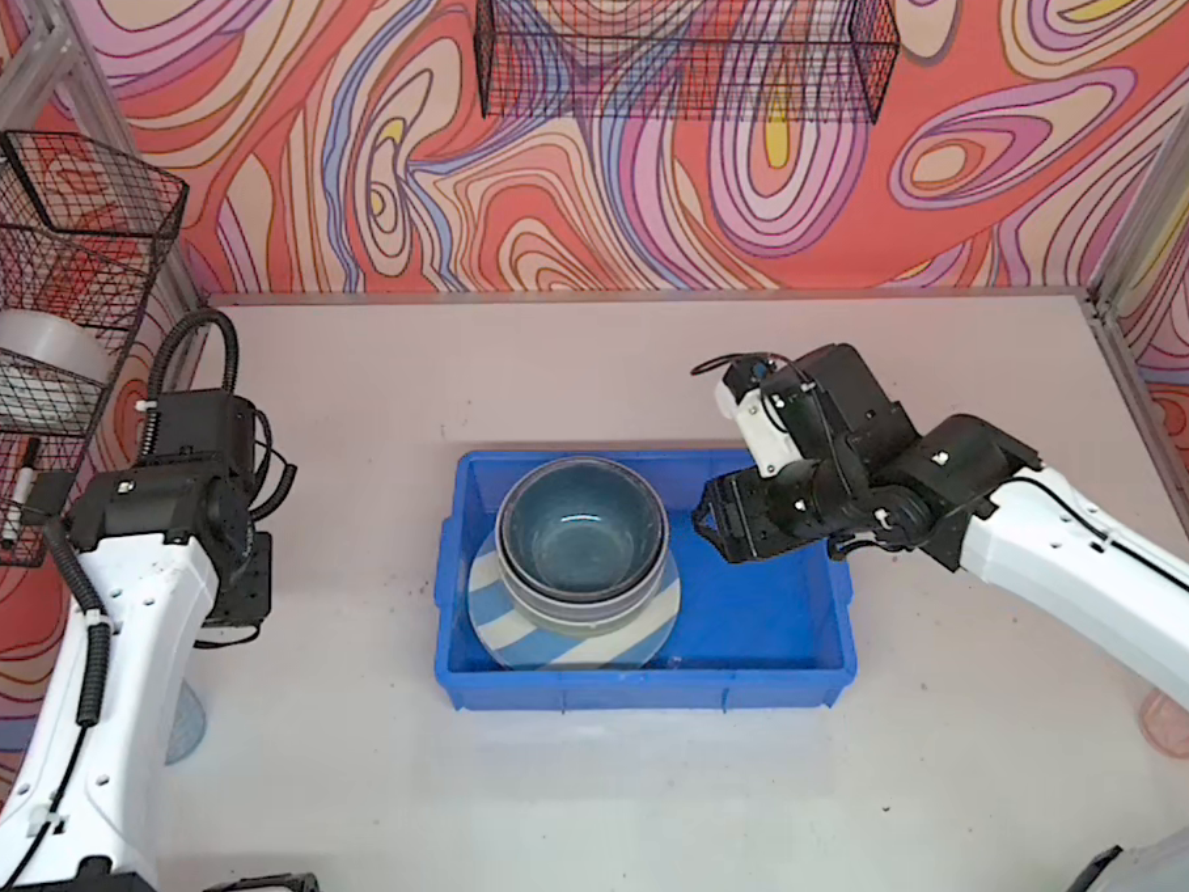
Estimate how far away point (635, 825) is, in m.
0.83
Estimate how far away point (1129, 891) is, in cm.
60.3
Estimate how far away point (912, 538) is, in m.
0.56
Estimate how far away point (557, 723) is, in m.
0.88
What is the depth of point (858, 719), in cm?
89.3
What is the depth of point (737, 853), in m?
0.81
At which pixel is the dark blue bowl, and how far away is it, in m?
(584, 546), 0.889 m
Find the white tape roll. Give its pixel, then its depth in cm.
(15, 368), 71.0 cm
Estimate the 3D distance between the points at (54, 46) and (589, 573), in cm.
73.6
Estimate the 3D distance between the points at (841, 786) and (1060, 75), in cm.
78.9
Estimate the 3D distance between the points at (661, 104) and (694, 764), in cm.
70.4
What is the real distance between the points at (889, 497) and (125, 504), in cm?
43.6
